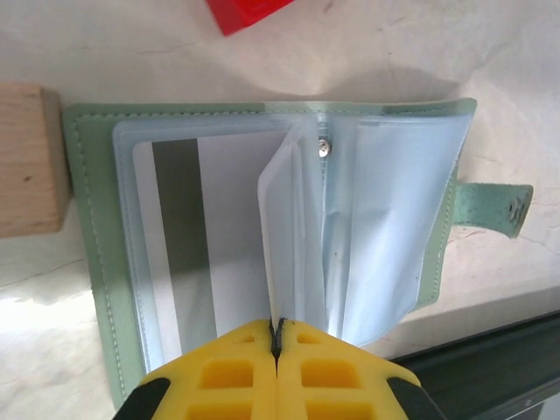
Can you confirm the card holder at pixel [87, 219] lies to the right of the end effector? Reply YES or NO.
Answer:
NO
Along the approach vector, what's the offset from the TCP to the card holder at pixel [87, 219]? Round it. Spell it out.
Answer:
two centimetres
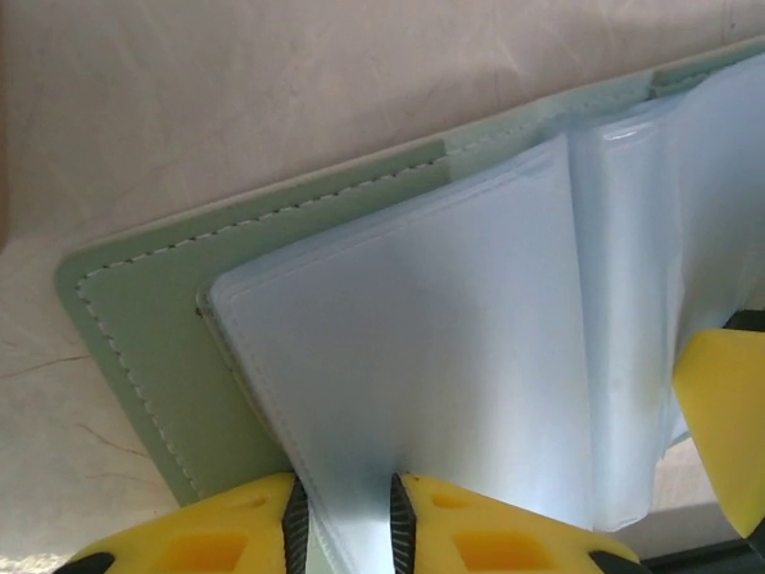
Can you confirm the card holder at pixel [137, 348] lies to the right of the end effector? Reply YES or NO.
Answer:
NO
